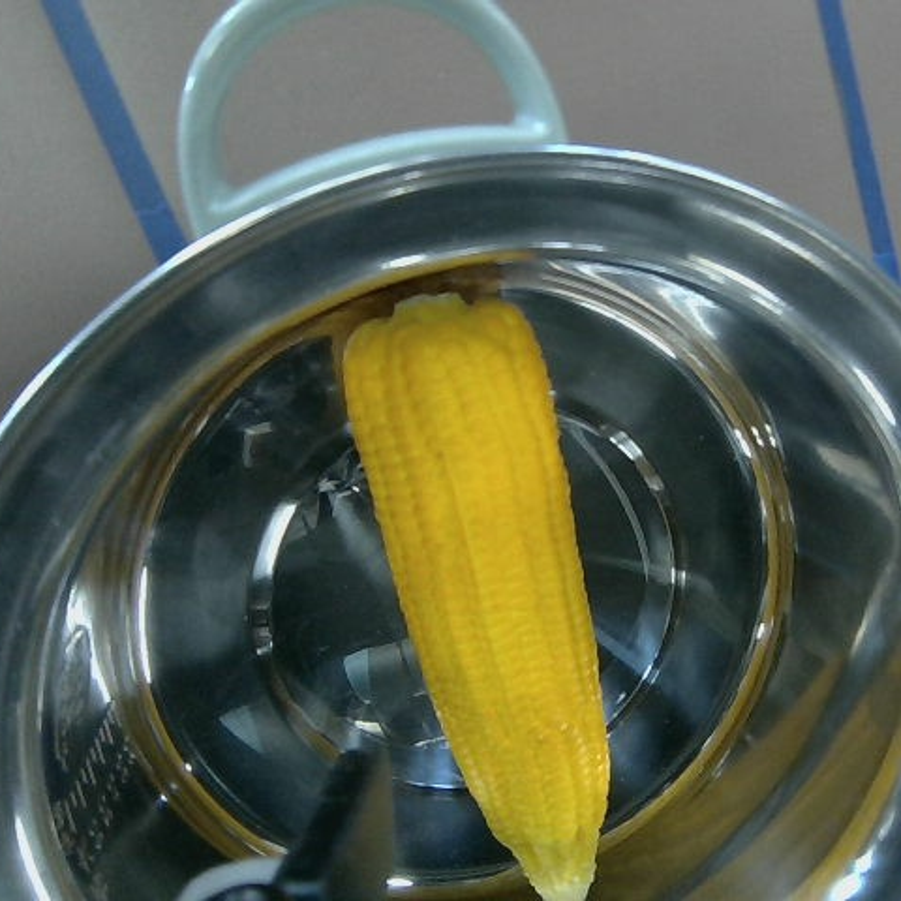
jaw tip to the corn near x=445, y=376 distance (metres) = 0.095
the pot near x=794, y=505 left-right relation to gripper = right
the pot depth estimate (metres) = 0.262
Cam-frame end effector up/down to face the pot = up
